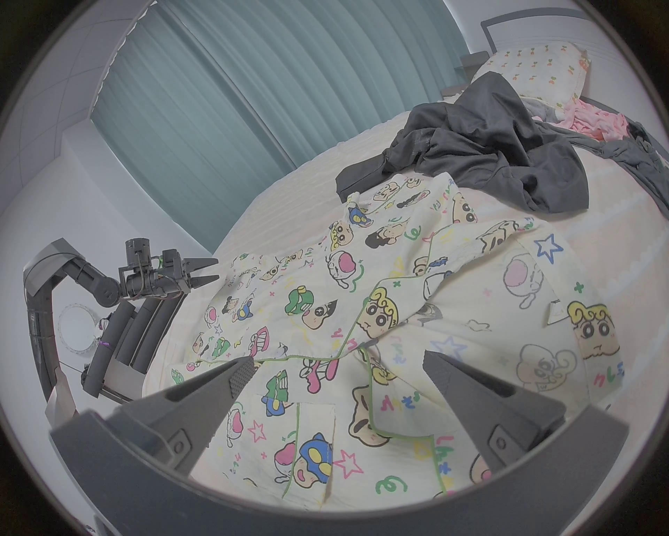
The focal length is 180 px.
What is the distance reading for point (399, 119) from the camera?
73.9 cm

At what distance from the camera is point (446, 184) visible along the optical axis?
18.9 centimetres

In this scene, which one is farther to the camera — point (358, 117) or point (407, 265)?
point (358, 117)

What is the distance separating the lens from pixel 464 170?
0.205m

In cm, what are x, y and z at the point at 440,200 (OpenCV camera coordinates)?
(12.6, -8.0, 18.7)

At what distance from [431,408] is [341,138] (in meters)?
1.548

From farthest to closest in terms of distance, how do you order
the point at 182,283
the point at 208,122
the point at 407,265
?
the point at 208,122, the point at 182,283, the point at 407,265

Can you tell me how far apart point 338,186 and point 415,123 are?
0.202 m

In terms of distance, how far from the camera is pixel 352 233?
0.808 ft

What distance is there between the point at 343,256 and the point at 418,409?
176mm

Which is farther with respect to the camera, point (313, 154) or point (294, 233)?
point (313, 154)

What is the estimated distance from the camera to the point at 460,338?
111mm

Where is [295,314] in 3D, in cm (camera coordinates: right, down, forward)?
(-4.7, 5.6, 21.5)

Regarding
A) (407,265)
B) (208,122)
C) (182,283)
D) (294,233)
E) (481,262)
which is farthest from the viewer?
(208,122)

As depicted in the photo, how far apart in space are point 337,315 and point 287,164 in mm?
1552

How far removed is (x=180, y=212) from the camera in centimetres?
168.8

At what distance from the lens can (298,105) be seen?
1.024 meters

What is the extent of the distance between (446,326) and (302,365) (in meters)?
0.137

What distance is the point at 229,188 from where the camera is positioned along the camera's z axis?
1523mm

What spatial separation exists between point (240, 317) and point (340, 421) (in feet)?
0.767

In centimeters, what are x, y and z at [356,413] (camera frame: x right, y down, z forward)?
(1.8, 11.1, 11.5)

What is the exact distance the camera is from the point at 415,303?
14.3cm

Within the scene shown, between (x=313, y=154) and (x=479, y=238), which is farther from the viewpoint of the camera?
(x=313, y=154)
